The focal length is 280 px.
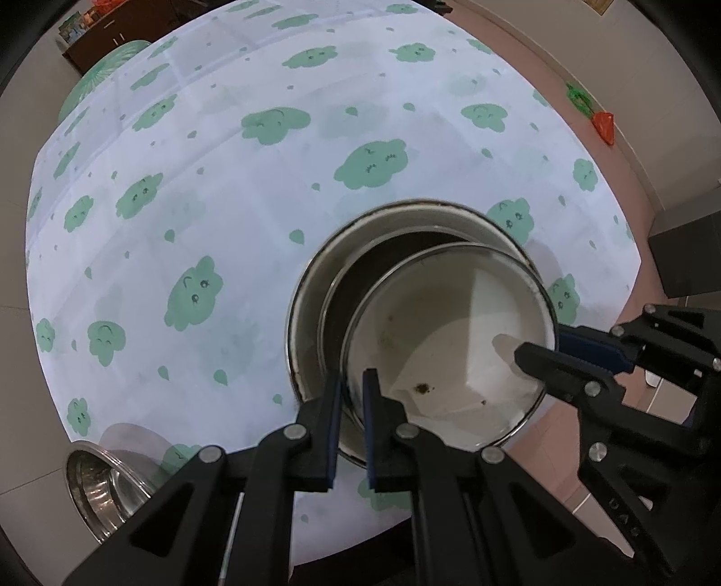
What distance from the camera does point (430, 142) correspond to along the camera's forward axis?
0.713 ft

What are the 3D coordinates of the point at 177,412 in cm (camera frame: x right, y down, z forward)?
(-15.2, 9.0, 19.2)

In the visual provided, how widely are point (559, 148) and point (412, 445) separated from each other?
0.371 metres

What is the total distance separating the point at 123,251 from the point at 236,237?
130 millimetres

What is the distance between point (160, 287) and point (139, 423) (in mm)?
132

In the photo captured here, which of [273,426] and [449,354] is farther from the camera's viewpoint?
[273,426]

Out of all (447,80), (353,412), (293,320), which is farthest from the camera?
(447,80)

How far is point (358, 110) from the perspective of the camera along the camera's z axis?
0.217m

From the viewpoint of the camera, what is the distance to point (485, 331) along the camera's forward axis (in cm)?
14.9

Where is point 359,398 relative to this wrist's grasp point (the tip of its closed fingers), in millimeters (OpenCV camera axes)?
(3, 6, -11)

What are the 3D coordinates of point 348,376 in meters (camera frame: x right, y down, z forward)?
(-0.002, 0.029, 0.115)

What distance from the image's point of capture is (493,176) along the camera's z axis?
0.218 meters

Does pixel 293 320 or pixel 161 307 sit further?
pixel 161 307

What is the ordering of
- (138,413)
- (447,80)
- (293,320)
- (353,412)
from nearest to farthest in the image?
(353,412) < (293,320) < (138,413) < (447,80)

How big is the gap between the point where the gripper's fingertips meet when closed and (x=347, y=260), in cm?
6.2

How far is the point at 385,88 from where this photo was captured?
0.220 m

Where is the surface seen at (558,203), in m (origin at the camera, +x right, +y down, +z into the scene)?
(0.221, -0.112, 0.219)

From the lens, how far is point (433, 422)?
14.9 centimetres

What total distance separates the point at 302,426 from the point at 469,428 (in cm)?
10.8

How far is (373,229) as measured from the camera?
0.145 meters

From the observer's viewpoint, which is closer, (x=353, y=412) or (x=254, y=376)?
(x=353, y=412)

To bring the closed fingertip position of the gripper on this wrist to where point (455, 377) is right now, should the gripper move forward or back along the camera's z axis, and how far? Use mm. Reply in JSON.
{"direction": "forward", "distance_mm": 25}

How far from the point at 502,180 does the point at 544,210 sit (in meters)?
0.055

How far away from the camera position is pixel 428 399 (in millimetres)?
155

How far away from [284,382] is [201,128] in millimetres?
264

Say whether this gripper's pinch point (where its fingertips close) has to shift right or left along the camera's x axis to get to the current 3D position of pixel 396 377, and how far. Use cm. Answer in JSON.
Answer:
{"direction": "right", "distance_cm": 2.6}

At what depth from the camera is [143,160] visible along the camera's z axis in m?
0.203
